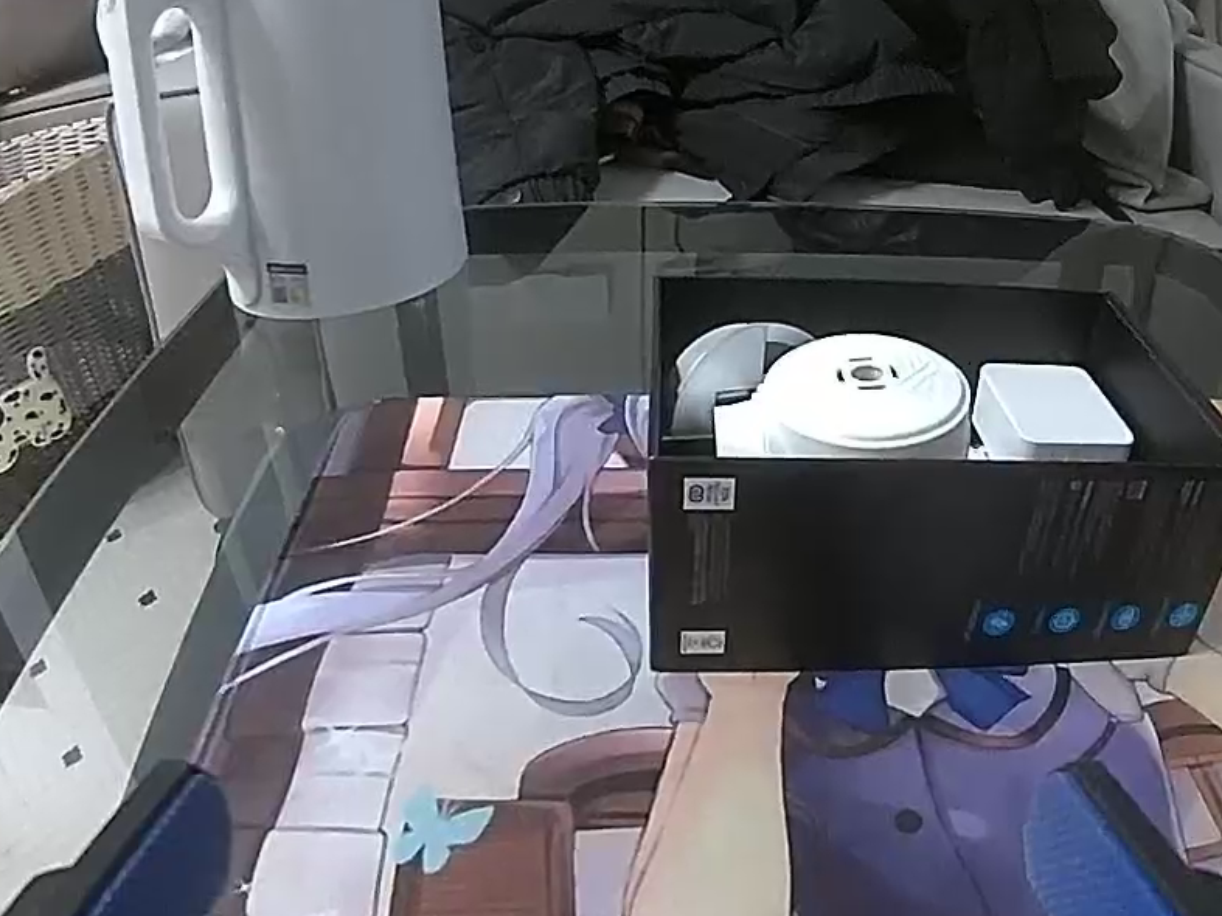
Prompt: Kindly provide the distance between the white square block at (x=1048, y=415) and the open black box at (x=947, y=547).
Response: Somewhere around 9.6 cm.

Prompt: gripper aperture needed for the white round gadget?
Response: The white round gadget: about 5.9 cm.

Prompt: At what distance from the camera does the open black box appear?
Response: Looks like 24.5 cm.

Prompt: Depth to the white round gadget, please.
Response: 24.2 cm or so.

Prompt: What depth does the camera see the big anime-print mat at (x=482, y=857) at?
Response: It's 22.3 cm away.

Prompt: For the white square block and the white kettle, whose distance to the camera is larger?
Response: The farther one is the white kettle.

